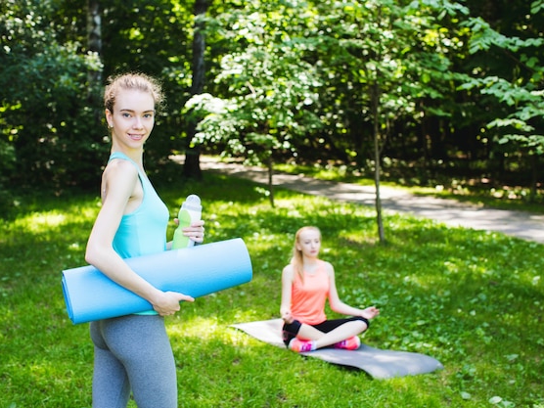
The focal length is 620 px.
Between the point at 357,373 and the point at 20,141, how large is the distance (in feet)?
35.4

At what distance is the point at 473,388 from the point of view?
4.50 meters

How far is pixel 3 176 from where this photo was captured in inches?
451

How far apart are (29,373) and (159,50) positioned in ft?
41.0

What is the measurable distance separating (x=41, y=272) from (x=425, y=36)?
19.0 feet

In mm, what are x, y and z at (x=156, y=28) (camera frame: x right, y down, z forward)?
(-2921, -4412, 15688)

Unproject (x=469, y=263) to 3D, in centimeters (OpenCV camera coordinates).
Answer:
(247, 75, 785)

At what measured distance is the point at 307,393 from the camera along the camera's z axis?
4.28 meters

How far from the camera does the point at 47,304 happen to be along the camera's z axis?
6144mm

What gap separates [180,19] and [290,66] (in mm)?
7379

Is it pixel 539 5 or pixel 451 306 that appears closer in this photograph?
pixel 539 5

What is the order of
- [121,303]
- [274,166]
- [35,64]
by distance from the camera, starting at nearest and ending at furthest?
[121,303] → [35,64] → [274,166]

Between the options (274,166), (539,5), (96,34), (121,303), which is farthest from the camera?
(274,166)

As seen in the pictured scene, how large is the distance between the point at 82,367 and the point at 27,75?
195 inches

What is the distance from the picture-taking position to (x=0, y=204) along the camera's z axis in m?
10.5

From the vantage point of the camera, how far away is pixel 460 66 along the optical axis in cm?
1527

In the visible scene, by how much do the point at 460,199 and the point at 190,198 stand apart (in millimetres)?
12378

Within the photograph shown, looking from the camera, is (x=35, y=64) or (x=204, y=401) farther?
(x=35, y=64)

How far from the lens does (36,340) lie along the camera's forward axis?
519 centimetres

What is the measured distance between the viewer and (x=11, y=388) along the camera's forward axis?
428 cm

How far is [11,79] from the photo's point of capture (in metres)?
8.15

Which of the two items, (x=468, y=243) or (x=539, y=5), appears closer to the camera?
(x=539, y=5)

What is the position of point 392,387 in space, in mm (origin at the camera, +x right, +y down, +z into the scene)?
(851, 1295, 4404)
